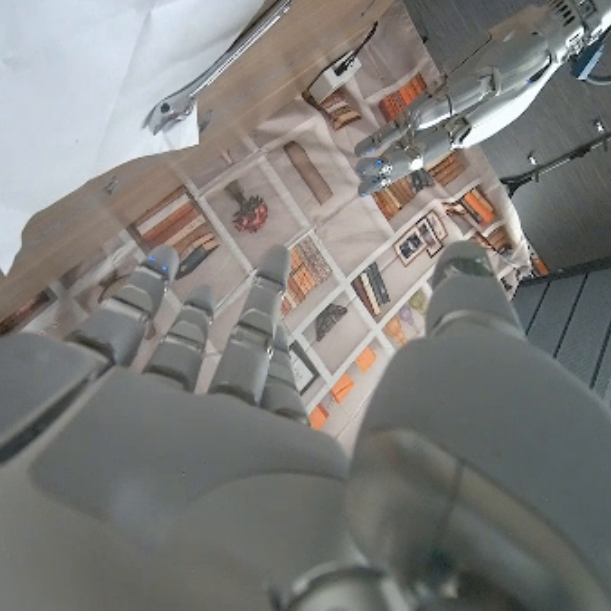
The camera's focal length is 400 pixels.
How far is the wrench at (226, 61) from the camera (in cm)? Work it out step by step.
True span ≈ 19.6 cm
Edge pixels: (150, 129), (290, 6)
Span in the image = √((290 − 150)² + (129 − 6)²) = 186 px
Depth = focal length × true span / span in the image = 400 × 19.6 / 186 = 42.2 cm
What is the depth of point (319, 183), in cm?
100.9
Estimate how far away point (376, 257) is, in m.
1.057
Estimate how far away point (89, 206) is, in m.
0.504
